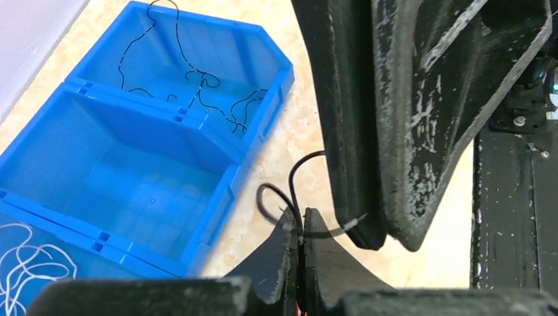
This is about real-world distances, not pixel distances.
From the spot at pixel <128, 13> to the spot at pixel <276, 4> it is 25.3 cm.
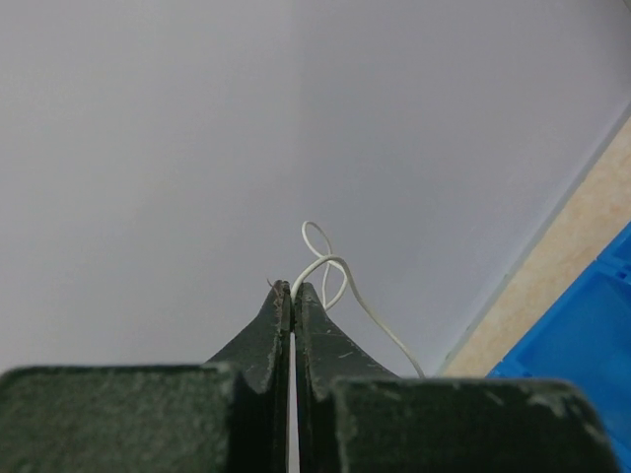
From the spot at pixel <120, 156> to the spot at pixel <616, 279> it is 57.5 cm.
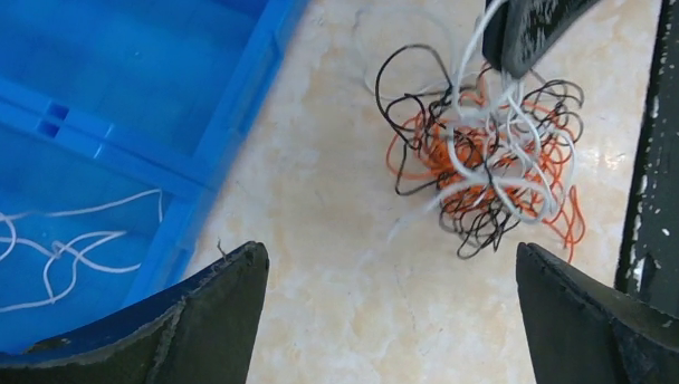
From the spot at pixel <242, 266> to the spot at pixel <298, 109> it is 26.3 cm.
